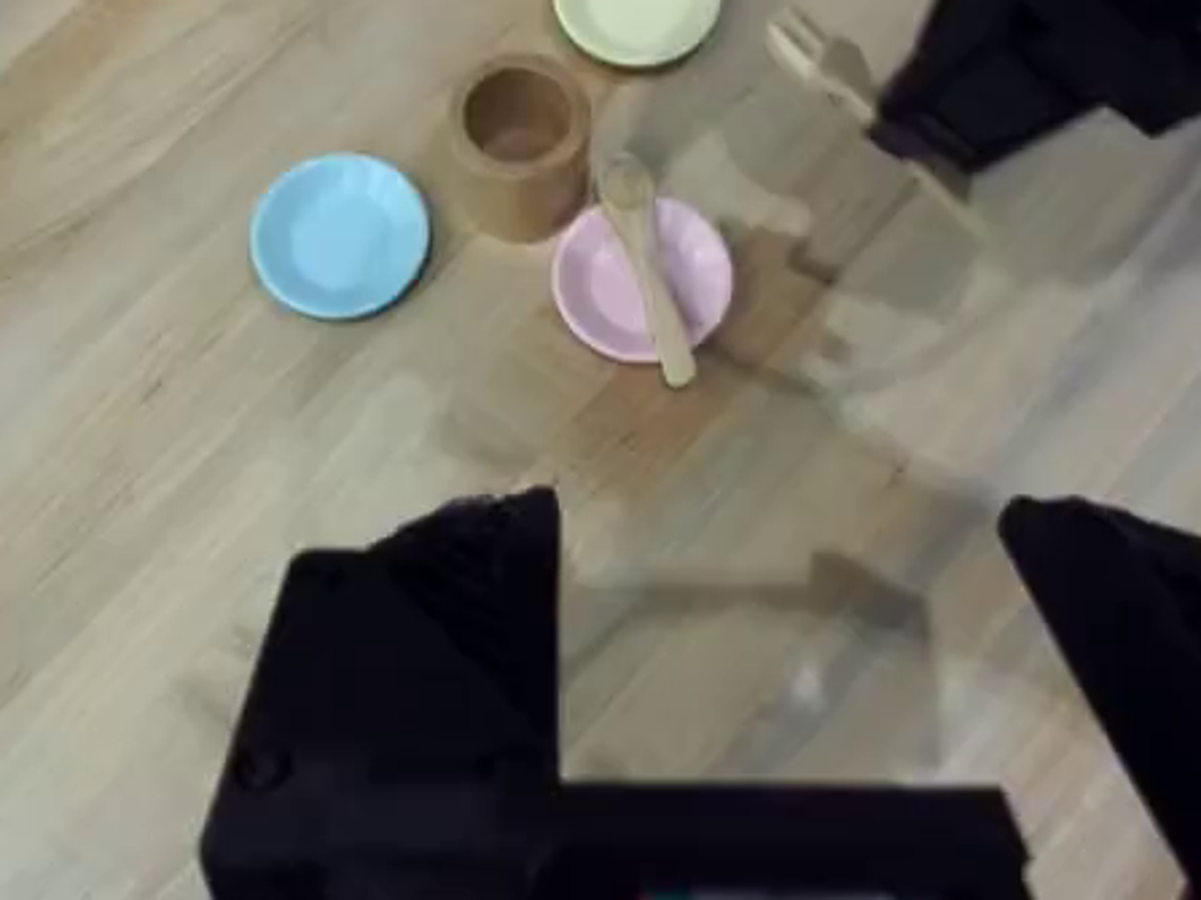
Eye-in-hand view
**Question:** the brown cup how wide
In centimeters, please.
**Answer:** The span of the brown cup from edge to edge is 5.5 cm.

**Question:** How much distance separates the camera from the light blue plate @ (339,240), in centimeters?
**Answer:** Seen from the camera, the light blue plate @ (339,240) lies at a depth of 44.3 cm.

**Question:** Measure the width of the light blue plate @ (339,240) from the image. In centimeters, please.
**Answer:** The real-world width of the light blue plate @ (339,240) is close to 7.9 cm.

**Question:** Guess how far the pale yellow plate @ (632,1) is from the lens. In centimeters, please.
**Answer:** The range from the camera to the pale yellow plate @ (632,1) is 47.1 cm.

**Question:** I'd like to know the distance between the light blue plate @ (339,240) and the pale yellow plate @ (632,1). In centimeters, please.
**Answer:** The vector from the light blue plate @ (339,240) to the pale yellow plate @ (632,1) has a length of 18.3 cm.

